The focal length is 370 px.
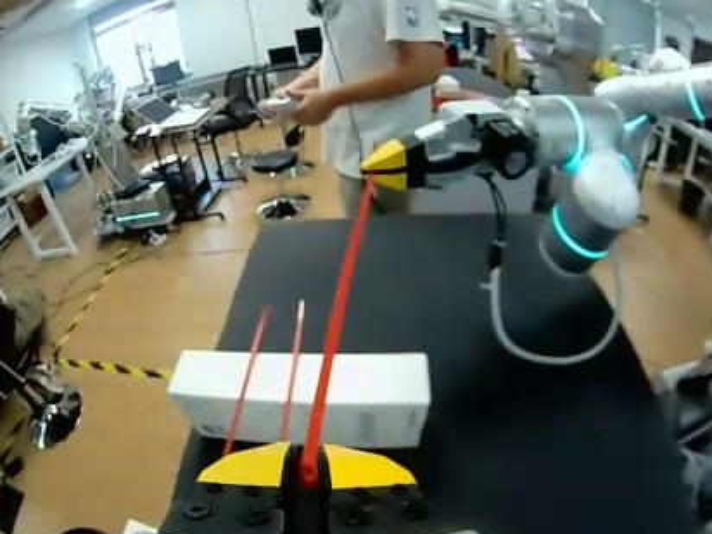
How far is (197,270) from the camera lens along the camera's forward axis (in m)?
1.983

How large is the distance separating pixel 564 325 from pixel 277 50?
4.466 metres

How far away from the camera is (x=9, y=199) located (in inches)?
74.89

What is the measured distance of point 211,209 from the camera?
2557 millimetres

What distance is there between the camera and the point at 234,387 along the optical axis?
1.140 ft

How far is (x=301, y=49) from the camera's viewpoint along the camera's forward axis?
12.911 ft

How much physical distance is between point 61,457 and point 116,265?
142.9 cm

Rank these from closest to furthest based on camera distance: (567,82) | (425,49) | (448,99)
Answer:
1. (425,49)
2. (448,99)
3. (567,82)

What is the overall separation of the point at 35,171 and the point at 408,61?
301.7cm

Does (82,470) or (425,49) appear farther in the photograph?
(82,470)

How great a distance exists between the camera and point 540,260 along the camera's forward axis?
66.2cm

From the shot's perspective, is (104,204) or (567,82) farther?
(104,204)

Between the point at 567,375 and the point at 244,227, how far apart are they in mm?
2177

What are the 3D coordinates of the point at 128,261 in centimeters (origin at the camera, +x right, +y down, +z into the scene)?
(-151.7, -5.4, 212.6)

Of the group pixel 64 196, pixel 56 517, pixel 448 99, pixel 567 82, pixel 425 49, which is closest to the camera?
pixel 425 49

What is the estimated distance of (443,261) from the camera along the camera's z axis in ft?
2.211

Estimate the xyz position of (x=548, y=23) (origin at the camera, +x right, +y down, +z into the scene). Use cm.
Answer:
(115.2, -140.3, 154.7)

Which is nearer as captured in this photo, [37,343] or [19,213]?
[37,343]

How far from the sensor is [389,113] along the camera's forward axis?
0.857m

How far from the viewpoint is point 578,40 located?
1.573 metres

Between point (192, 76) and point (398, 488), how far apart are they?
567.7cm

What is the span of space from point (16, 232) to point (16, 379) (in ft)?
11.157

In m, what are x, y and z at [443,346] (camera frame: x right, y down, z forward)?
(0.129, 0.114, 0.518)
